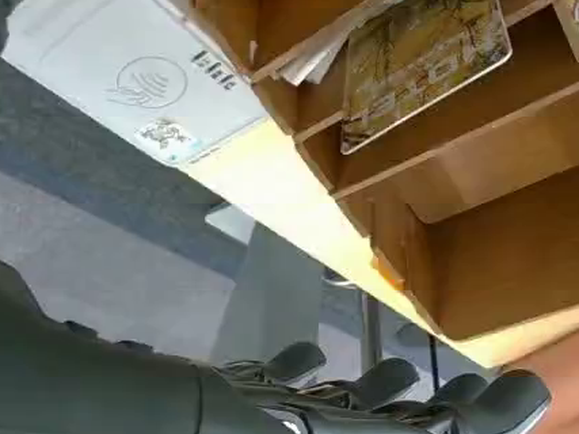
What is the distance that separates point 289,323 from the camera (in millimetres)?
1451

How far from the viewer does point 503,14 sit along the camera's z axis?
16.8 centimetres

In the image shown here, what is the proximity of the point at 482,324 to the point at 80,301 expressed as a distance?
7.002ft

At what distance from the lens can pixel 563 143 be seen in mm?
233

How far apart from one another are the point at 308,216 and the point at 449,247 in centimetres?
16.0

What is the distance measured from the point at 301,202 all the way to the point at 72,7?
7.45 inches

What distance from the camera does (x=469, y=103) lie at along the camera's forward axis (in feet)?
0.636

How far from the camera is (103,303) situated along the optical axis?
2203 millimetres

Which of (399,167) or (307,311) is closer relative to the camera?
(399,167)

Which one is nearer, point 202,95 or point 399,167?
point 399,167

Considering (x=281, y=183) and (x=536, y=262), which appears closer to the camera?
(x=536, y=262)

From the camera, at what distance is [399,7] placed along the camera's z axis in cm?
20.0

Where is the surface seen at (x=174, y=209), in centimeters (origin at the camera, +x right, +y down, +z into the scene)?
(-31.7, -1.8, 172.5)

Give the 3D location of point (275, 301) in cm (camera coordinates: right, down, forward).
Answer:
(-2.9, 20.8, 144.2)

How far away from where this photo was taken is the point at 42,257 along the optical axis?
1.946 metres

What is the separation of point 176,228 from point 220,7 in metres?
1.630

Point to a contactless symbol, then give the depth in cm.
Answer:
[136,77], 27.9 cm

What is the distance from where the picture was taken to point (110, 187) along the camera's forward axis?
5.403 ft
